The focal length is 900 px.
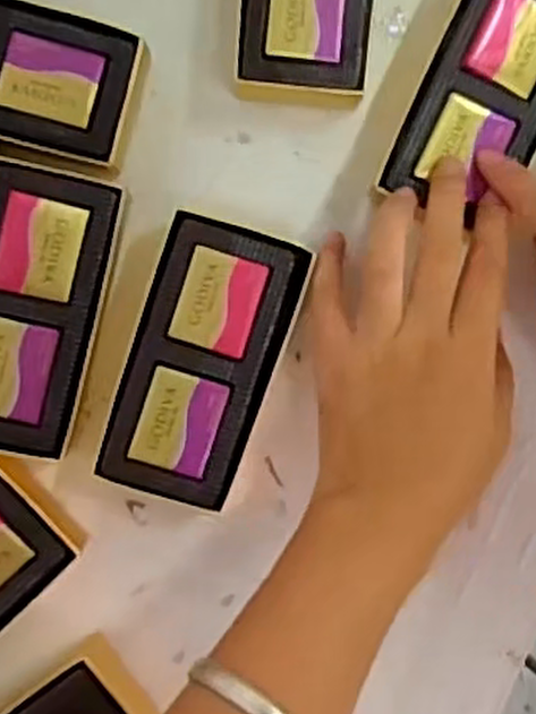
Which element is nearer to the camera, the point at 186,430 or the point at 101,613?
the point at 186,430

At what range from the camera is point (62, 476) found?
400mm

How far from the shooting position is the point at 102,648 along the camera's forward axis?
40.4 centimetres

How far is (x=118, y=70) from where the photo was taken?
0.360 m

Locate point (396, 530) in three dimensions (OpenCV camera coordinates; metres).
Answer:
(0.047, 0.062, 0.333)

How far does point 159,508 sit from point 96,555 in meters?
0.033

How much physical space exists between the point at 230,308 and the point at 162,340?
0.099 ft

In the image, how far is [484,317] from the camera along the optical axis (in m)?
0.345

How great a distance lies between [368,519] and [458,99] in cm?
17.5

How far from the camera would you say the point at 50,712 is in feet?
1.199

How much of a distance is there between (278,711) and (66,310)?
0.172 meters

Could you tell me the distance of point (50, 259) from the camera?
1.191 ft

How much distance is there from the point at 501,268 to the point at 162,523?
182 millimetres

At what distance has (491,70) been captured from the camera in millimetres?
362

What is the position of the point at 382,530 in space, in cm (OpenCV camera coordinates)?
(4.2, 6.2, 33.1)

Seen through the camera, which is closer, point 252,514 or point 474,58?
point 474,58

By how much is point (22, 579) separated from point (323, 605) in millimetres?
131

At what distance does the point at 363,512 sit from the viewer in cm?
33.2

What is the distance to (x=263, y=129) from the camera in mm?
393

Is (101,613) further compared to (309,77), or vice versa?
(101,613)

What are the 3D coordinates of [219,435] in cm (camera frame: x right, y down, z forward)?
(-1.9, 3.1, 36.9)
